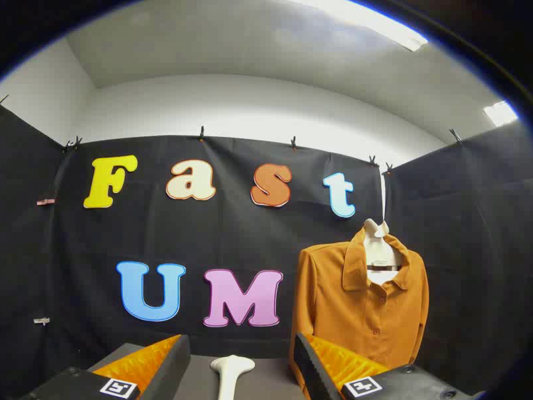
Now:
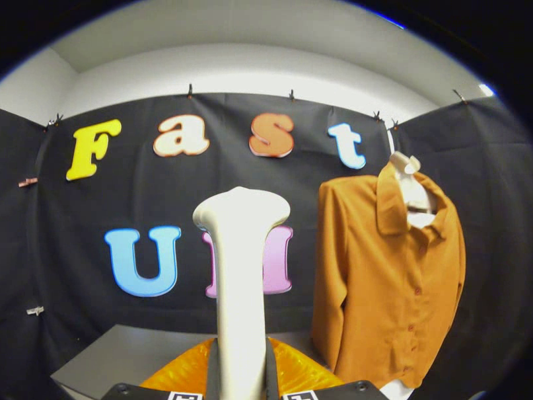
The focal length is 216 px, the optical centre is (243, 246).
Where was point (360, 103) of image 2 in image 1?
[358, 147]
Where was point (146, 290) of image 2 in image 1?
[150, 316]
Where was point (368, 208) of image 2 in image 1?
[336, 270]
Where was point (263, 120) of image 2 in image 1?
[265, 170]
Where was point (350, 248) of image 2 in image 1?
[317, 301]
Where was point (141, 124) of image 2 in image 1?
[156, 163]
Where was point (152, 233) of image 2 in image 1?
[160, 268]
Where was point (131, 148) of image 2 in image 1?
[145, 186]
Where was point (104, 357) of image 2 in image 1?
hidden
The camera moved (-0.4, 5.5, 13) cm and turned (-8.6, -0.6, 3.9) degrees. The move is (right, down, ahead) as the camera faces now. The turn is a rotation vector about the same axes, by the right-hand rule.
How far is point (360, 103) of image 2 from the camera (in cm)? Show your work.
Same point in image 1: (358, 147)
Lens distortion: too large to triangulate
Depth: about 93.2 cm
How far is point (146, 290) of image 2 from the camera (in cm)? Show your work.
Same point in image 1: (150, 316)
Lens distortion: too large to triangulate
Depth: about 81.7 cm
